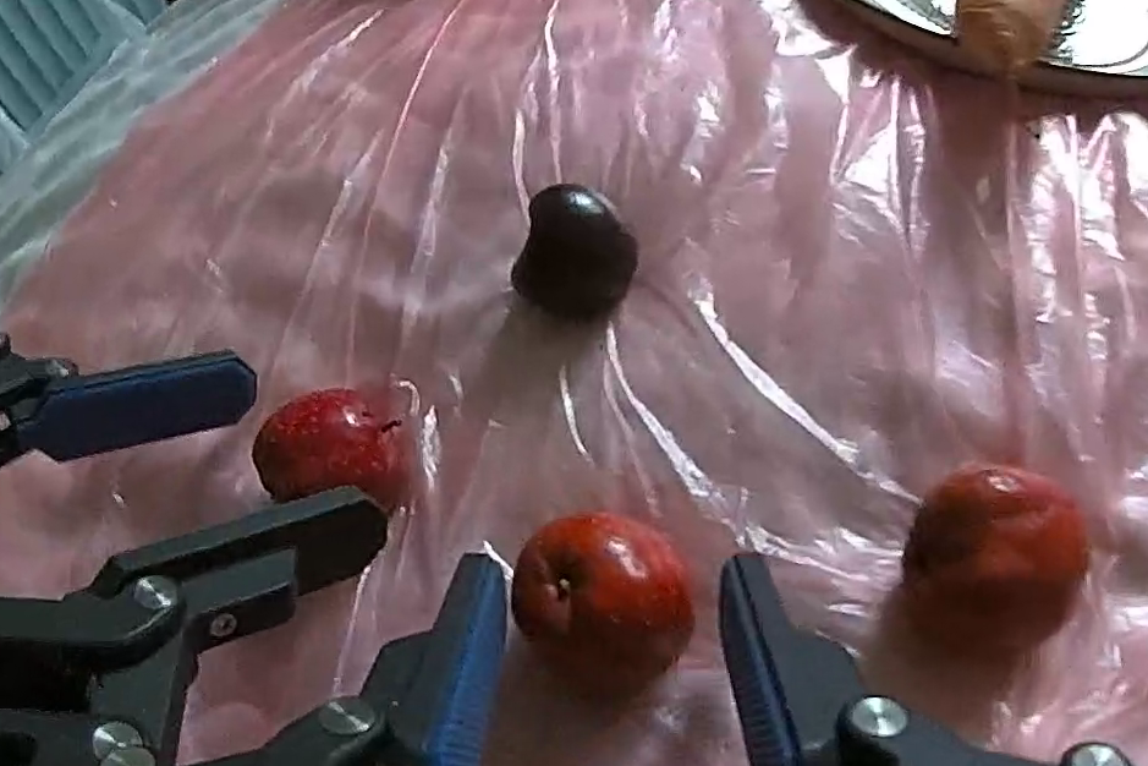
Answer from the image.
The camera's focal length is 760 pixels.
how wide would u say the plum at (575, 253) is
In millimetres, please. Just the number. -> 25
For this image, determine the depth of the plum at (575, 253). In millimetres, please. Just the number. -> 158
